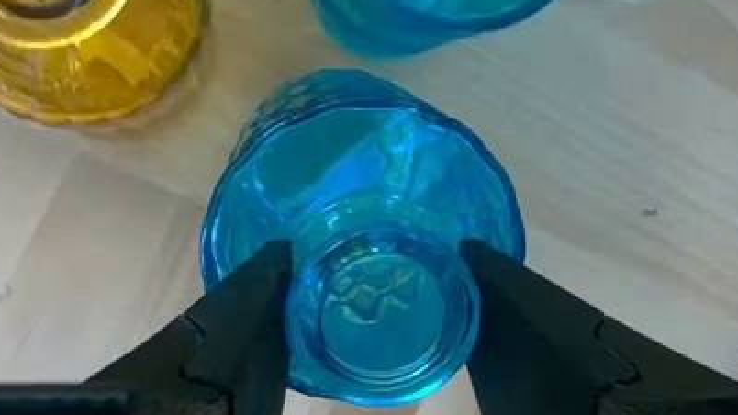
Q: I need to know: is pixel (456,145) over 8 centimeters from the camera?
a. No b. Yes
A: b
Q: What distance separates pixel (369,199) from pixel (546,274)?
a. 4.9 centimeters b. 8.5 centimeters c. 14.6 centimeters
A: c
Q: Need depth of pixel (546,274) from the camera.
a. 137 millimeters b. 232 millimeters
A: b
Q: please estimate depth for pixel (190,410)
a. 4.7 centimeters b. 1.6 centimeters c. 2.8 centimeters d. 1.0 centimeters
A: a
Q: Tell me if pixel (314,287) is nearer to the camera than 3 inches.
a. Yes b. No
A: b
